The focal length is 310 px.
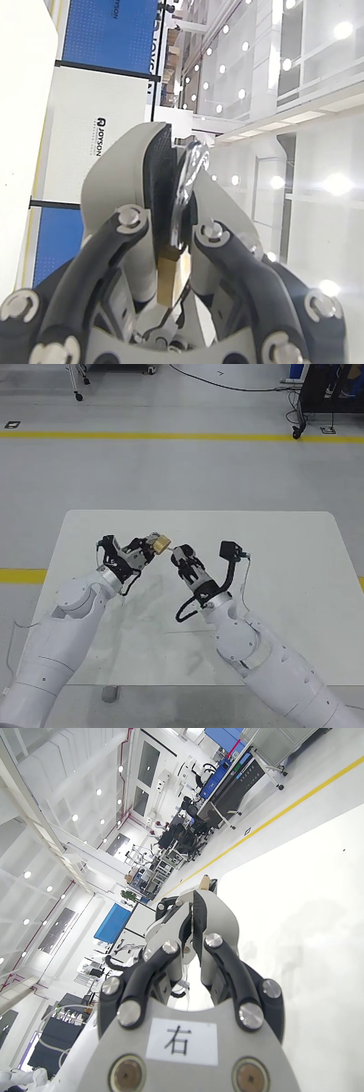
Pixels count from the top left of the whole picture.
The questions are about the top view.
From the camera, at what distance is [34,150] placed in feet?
2.103

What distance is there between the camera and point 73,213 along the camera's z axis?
3.081 metres

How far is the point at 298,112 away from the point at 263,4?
143.46 inches

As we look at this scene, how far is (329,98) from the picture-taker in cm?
685.2

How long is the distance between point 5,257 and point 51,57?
408 mm

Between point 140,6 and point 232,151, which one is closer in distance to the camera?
point 140,6

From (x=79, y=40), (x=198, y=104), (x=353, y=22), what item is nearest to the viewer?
(x=79, y=40)

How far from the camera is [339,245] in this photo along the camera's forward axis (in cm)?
787.3

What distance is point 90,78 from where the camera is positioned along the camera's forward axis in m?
3.060

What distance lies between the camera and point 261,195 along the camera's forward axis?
10.202m

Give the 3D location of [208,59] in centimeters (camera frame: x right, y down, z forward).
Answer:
(93.4, -433.8, 1064.7)

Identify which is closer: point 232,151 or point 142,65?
point 142,65

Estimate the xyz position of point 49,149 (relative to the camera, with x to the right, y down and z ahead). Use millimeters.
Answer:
(-1334, -320, 3054)

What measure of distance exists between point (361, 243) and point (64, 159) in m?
7.087

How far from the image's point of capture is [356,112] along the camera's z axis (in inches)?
286.98

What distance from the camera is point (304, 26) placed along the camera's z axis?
7.784m

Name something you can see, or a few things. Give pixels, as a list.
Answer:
- silver shackle (191, 177)

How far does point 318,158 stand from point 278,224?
251.0cm
